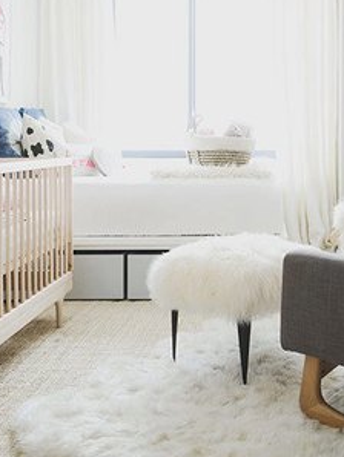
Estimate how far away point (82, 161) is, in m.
4.320
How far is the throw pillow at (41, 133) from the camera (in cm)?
414.1
